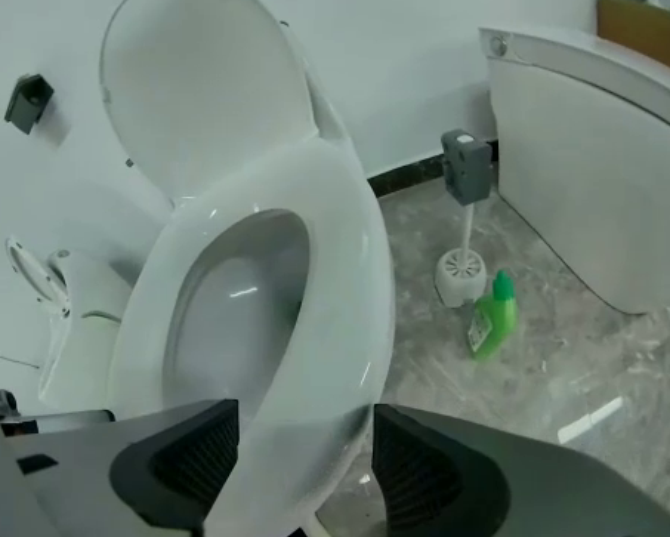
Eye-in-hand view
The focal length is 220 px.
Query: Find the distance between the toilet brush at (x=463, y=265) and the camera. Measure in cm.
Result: The distance between the lens and the toilet brush at (x=463, y=265) is 46.6 cm.
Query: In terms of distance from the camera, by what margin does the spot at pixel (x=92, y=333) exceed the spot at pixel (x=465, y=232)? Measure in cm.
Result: The depth of the spot at pixel (x=92, y=333) minus the depth of the spot at pixel (x=465, y=232) comes out to 10.2 cm.
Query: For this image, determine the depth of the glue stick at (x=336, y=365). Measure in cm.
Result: I can't see the glue stick here.
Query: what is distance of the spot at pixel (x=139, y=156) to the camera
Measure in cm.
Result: In camera coordinates, the spot at pixel (x=139, y=156) has a depth of 30.9 cm.
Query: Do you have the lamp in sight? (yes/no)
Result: no
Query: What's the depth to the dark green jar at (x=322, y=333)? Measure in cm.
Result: This image doesn't seem to have a dark green jar in it.
